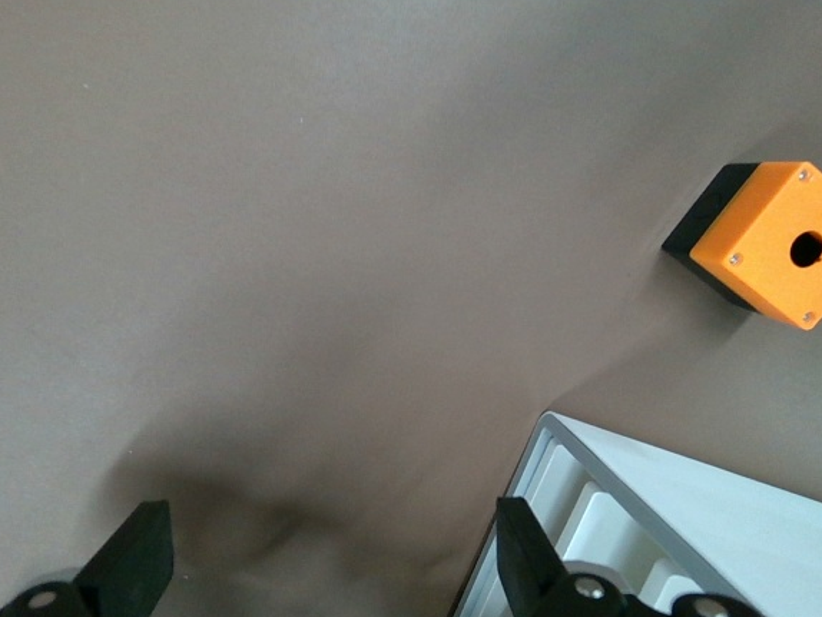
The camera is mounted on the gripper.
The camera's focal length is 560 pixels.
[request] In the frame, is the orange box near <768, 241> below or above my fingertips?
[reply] Above.
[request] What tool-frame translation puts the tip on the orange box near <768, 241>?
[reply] Right: 9.6 inches / up: 3.1 inches / forward: 6.4 inches.
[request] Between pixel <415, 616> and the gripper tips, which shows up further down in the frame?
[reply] Pixel <415, 616>.
